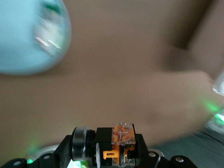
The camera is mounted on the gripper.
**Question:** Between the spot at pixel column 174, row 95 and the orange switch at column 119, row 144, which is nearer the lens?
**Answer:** the orange switch at column 119, row 144

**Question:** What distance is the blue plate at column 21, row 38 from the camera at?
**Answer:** 25.2 cm

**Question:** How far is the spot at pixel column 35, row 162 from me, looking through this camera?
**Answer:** 11.0 cm

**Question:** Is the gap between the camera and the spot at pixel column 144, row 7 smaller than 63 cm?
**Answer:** yes

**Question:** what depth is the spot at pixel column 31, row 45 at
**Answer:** 26.5 cm

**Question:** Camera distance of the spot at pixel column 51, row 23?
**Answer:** 22.8 cm

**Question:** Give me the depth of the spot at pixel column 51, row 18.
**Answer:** 22.5 cm

